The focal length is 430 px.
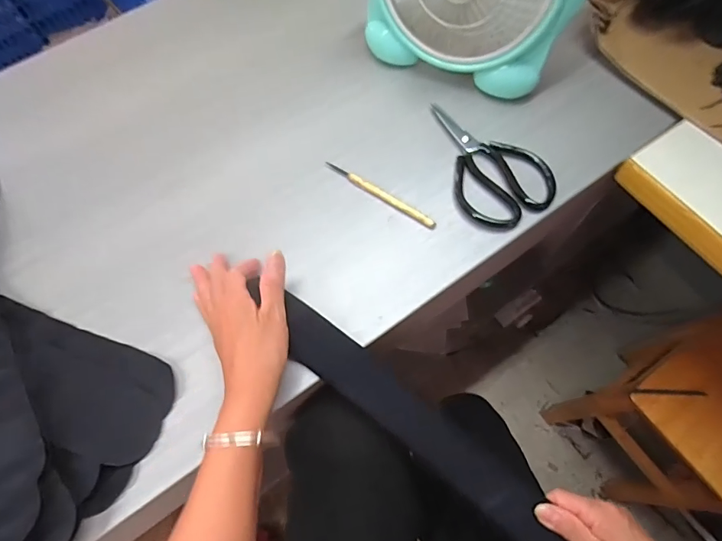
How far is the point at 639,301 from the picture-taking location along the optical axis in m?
1.189

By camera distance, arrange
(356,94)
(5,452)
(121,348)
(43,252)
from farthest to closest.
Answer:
(356,94) → (43,252) → (121,348) → (5,452)

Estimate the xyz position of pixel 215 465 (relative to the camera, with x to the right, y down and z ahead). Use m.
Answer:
(-0.108, 0.144, 0.318)

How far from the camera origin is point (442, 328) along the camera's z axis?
919mm

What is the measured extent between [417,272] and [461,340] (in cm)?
66.3

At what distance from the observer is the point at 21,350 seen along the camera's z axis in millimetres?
402

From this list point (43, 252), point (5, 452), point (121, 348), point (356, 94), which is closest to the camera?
point (5, 452)

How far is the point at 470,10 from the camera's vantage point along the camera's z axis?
1.497ft

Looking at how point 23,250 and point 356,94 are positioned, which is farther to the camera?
point 356,94

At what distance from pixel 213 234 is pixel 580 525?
462mm

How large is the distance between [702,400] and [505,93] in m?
0.564

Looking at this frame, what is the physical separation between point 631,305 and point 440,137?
0.991 metres

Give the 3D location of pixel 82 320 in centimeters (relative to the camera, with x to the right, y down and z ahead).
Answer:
(-28.3, 5.1, 43.8)

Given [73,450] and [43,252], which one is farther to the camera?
[43,252]

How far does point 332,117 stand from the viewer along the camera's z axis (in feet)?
1.804

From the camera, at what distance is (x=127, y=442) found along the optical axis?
38.2 cm

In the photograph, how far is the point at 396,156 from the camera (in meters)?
0.517

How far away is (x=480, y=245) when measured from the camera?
0.458 m

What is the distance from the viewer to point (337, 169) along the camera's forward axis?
19.67 inches

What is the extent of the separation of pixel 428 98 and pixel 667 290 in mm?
972

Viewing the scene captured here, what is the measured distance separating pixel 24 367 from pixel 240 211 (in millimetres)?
252

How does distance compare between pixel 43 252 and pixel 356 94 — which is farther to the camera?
pixel 356 94

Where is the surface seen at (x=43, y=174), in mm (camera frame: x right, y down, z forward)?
(-386, -117, 523)
